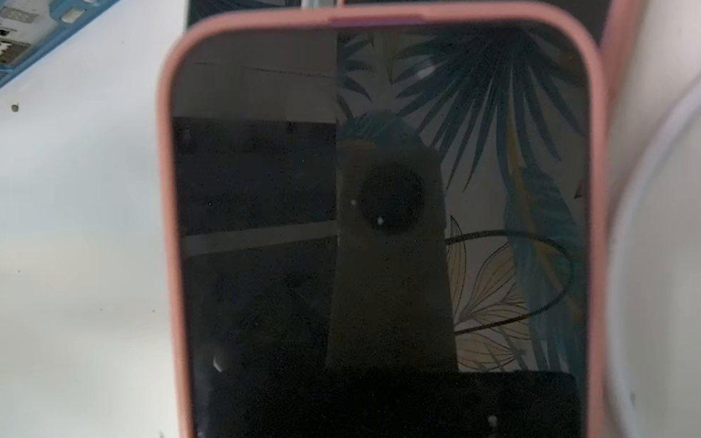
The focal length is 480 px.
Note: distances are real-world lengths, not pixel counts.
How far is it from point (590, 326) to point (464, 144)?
0.118 ft

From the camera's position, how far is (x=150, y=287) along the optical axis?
238mm

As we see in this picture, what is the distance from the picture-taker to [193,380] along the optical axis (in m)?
0.08

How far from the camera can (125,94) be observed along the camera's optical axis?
0.852ft

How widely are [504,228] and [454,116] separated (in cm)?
1.9

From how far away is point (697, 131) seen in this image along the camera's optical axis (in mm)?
83

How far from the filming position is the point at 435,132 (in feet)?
0.27

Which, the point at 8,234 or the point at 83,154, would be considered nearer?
the point at 83,154

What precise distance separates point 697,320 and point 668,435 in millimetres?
21

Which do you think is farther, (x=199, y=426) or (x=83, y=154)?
(x=83, y=154)

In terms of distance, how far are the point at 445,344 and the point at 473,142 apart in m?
0.03

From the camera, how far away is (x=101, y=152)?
0.28 meters

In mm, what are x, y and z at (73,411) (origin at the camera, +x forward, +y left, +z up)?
(311, 172, -114)

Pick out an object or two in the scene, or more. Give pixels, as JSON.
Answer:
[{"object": "pink phone", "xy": [382, 284]}]

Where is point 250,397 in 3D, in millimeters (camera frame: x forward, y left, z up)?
(82, 17, -28)

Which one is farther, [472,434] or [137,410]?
[137,410]

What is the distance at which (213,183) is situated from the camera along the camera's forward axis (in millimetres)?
83

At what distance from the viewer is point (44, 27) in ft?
1.00
